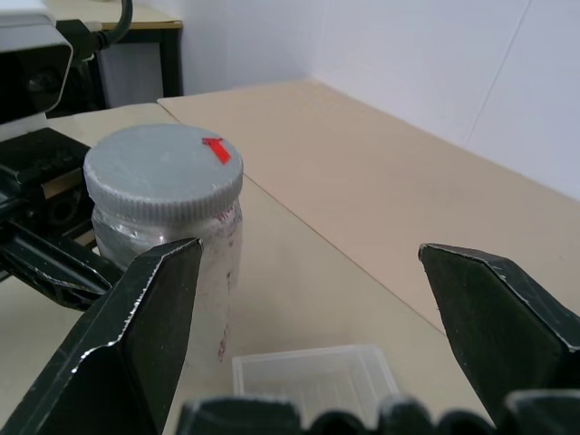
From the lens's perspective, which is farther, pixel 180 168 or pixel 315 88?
pixel 315 88

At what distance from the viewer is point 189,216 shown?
107 millimetres

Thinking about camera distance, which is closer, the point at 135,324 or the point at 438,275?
the point at 135,324

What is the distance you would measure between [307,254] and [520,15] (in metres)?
0.47

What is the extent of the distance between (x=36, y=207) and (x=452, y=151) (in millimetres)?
624

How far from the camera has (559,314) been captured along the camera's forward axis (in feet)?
0.20

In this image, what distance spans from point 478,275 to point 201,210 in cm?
7.5

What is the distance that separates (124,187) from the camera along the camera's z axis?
0.10 meters

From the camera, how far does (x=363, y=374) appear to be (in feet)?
0.82

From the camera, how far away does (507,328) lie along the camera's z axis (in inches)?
2.65

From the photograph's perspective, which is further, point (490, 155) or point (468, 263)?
point (490, 155)

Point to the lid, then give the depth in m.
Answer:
(164, 167), 0.116 m

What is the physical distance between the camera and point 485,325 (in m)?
0.07

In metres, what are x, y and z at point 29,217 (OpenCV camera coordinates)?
(-0.090, 0.000, 0.126)

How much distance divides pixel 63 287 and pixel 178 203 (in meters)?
0.05

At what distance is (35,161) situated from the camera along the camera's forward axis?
13.0 cm

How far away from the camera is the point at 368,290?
1.077ft

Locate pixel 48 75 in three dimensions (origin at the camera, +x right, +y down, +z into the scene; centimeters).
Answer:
(-8.5, -5.1, 12.8)
